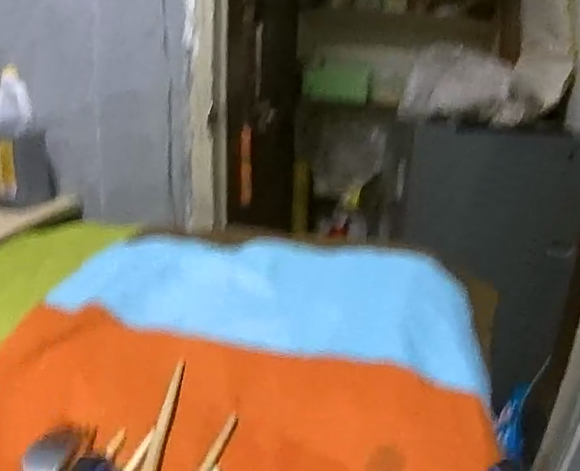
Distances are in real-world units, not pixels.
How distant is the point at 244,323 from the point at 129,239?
0.242m

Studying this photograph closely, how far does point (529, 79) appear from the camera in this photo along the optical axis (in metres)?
1.139

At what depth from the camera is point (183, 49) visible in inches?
29.80

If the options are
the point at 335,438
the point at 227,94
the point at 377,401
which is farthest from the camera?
the point at 227,94

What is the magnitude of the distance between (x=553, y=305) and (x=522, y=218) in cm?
25.2

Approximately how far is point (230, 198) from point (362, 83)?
111.7 cm

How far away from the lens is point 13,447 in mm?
237

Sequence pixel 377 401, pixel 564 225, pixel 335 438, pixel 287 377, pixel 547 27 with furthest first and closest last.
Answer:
pixel 547 27, pixel 564 225, pixel 287 377, pixel 377 401, pixel 335 438

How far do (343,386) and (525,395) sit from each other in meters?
1.047

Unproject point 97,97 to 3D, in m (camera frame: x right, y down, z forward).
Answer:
(-0.326, -0.248, 0.794)

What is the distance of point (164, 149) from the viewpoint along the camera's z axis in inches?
31.77

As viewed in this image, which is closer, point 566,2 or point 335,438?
point 335,438

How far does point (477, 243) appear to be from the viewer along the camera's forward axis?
111.6 cm

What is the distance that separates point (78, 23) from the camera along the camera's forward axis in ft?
2.494

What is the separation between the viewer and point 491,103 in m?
1.110

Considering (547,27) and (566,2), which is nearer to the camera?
(566,2)

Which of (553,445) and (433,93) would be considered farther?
(433,93)

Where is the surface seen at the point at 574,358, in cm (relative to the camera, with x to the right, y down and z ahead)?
(54.4, 21.4, 82.0)

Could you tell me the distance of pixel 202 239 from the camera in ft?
1.782

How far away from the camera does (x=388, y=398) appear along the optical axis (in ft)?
0.939

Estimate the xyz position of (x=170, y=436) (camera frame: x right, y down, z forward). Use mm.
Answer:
(-67, 110, 256)

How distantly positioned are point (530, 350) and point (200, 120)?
97.9cm

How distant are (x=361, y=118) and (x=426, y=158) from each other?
2.980 ft
